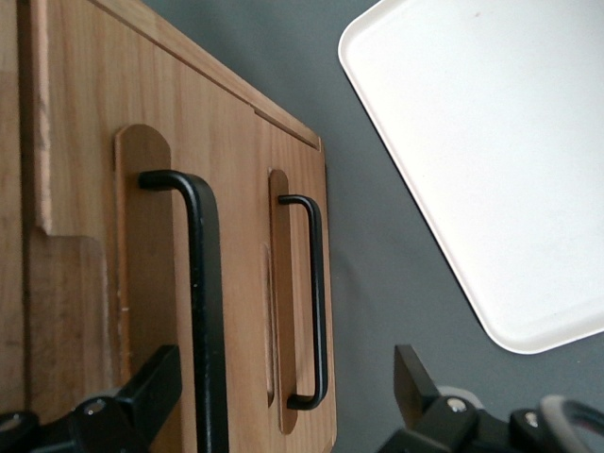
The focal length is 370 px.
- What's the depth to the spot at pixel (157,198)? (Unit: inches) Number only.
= 7
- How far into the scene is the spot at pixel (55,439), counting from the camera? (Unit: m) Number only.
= 0.09
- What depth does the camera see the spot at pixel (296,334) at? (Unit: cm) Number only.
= 31
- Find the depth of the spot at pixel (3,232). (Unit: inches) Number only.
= 4
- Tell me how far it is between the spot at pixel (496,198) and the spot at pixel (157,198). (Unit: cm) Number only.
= 31
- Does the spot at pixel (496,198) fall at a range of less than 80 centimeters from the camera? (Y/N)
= Y.
